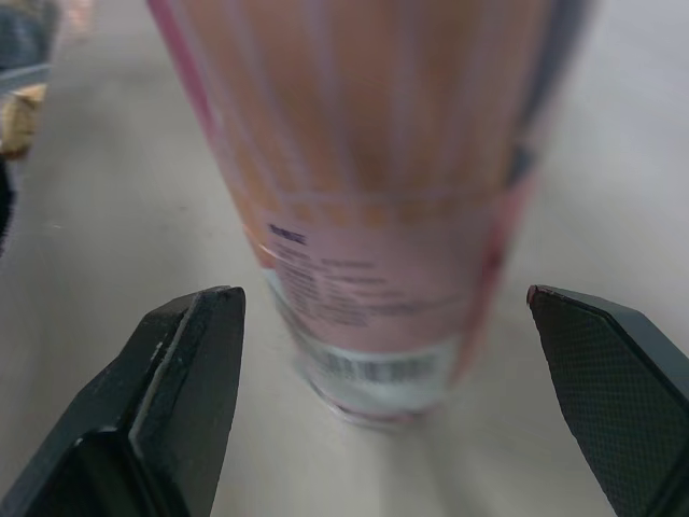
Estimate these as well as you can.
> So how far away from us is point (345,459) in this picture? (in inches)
4.7 in.
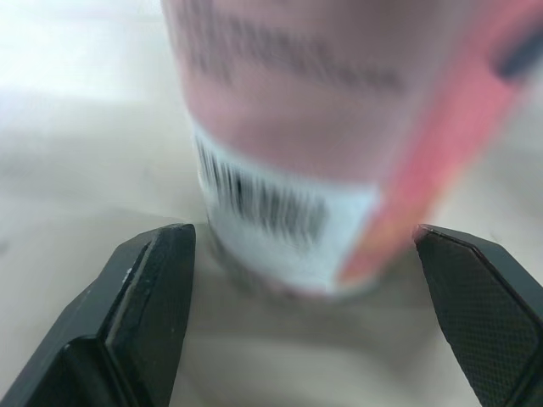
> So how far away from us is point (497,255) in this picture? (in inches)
2.8 in.
